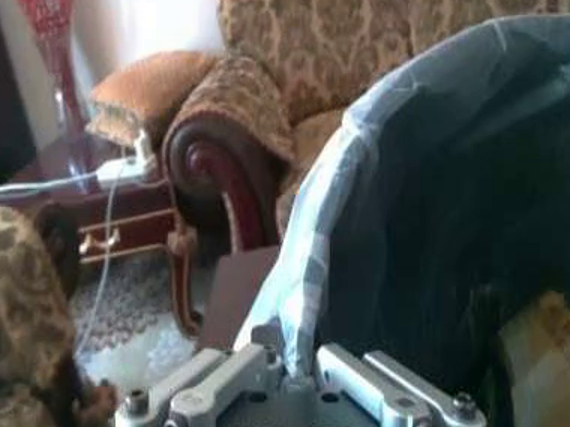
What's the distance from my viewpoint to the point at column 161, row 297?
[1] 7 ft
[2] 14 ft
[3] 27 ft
[1] 7 ft
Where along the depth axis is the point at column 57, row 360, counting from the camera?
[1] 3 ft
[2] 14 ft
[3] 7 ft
[1] 3 ft
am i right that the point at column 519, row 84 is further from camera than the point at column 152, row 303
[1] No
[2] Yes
[1] No
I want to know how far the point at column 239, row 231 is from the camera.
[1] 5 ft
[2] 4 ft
[1] 5 ft
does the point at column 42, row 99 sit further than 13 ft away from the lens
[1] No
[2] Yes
[1] No
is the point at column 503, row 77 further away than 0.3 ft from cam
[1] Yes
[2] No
[1] Yes
